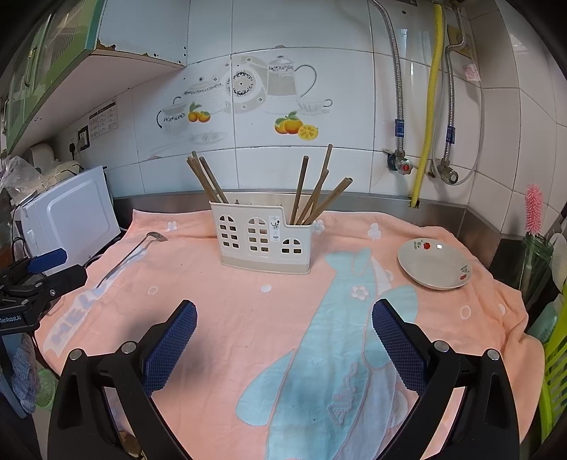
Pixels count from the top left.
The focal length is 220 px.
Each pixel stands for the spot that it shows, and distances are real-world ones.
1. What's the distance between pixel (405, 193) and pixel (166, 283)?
About 23.6 in
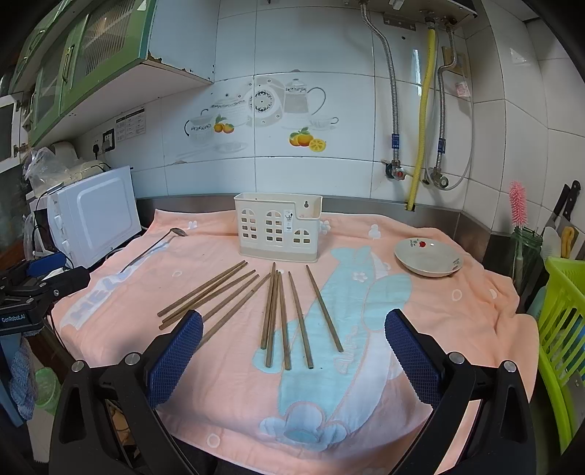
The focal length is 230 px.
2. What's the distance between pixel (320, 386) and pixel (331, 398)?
About 0.9 in
